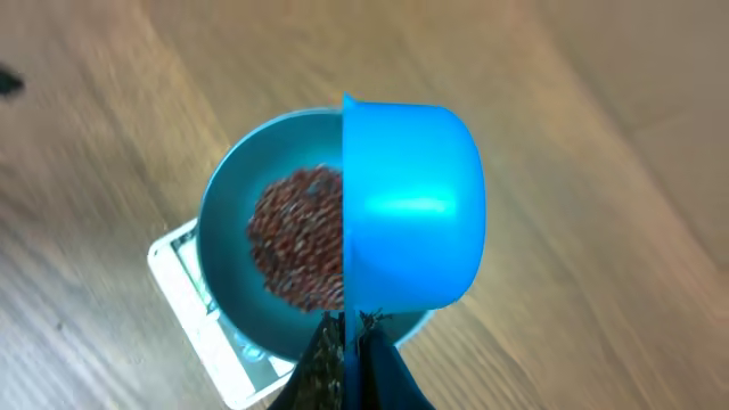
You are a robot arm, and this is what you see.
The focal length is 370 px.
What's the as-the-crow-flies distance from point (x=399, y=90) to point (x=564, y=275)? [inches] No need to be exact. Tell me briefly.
approx 10 inches

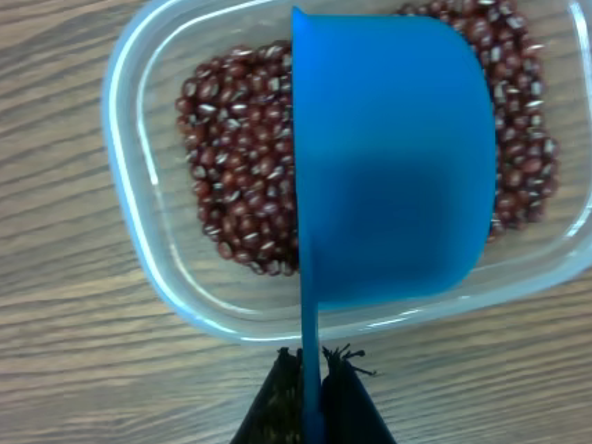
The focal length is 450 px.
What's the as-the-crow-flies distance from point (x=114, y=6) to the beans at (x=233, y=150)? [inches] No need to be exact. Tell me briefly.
approx 4 inches

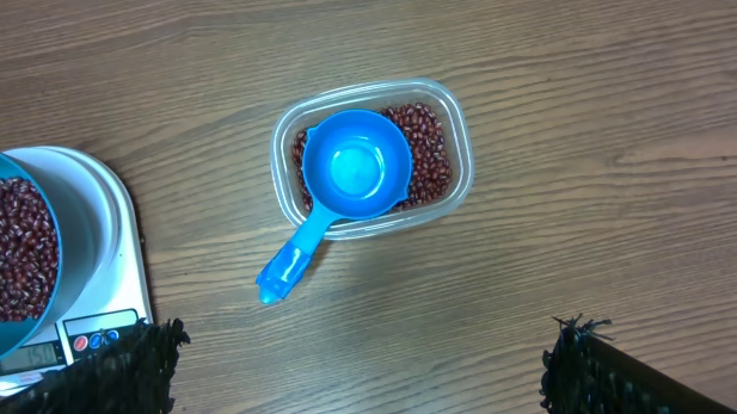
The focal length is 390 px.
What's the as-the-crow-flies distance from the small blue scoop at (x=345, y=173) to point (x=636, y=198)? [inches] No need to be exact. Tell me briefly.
approx 12 inches

